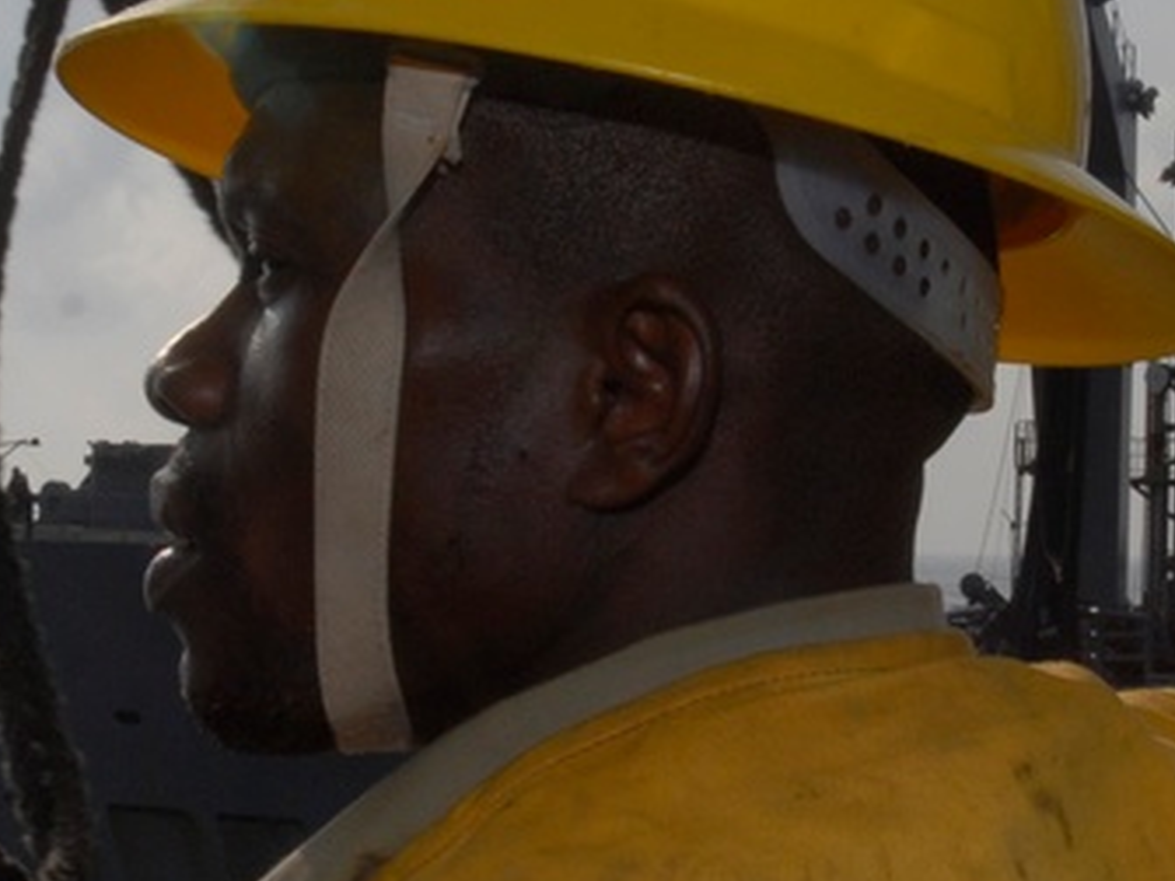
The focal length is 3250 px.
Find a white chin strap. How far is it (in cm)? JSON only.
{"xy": [372, 421], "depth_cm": 79.1}
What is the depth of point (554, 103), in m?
0.82
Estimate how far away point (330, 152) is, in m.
0.82
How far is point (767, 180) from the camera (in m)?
0.82
